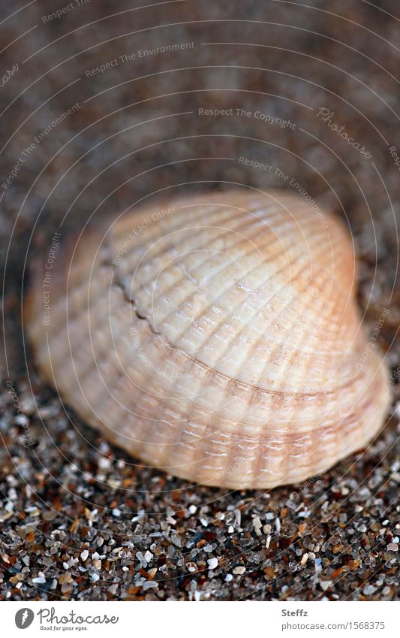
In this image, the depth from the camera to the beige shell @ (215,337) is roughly 75 mm.
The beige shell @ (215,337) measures 33 mm across.
